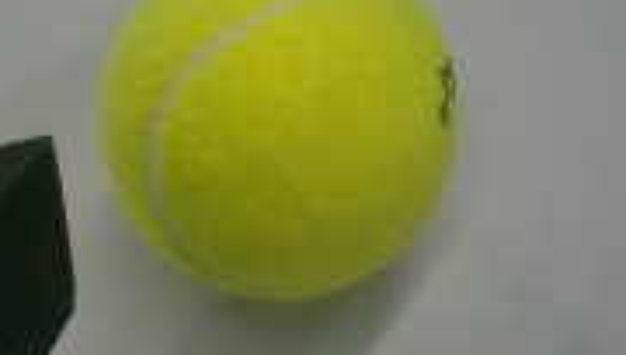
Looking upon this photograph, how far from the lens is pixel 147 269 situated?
160 mm

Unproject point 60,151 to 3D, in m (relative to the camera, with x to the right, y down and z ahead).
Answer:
(-0.056, -0.006, 0.170)

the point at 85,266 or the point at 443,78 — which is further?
the point at 85,266

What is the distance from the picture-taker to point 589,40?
0.208 metres

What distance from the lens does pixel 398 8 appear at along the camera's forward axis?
0.126m

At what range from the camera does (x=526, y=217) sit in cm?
18.0

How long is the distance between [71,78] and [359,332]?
8.9 centimetres

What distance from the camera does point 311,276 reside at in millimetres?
127

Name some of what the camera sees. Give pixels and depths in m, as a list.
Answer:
- ball [279,120]: 0.114 m

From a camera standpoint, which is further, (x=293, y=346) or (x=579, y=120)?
(x=579, y=120)

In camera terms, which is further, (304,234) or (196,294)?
(196,294)

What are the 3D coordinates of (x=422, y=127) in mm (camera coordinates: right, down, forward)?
(18, -8, 124)

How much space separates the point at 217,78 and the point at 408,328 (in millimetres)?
76

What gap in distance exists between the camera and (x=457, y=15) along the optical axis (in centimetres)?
20.4

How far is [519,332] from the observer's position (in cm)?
16.6

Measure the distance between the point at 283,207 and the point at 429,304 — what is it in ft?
0.205

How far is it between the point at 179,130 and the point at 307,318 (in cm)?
6.0

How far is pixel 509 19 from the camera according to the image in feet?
0.677
